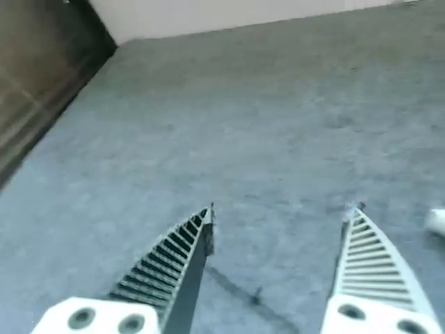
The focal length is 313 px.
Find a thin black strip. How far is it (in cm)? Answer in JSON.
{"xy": [237, 288], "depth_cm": 22.9}
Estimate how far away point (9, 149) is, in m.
0.468
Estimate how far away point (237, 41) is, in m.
0.445
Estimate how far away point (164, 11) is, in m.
0.499
